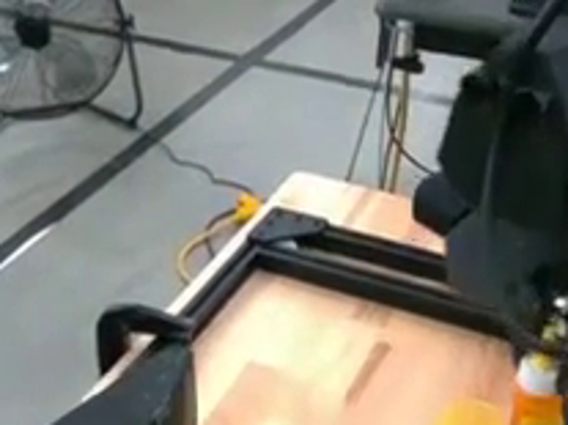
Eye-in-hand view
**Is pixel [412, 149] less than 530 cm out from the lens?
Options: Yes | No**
Yes

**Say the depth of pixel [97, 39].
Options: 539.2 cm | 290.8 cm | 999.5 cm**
290.8 cm

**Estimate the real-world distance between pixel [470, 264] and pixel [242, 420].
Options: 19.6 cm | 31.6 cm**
31.6 cm

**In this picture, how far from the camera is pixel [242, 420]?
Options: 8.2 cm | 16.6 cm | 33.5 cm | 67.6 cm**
67.6 cm

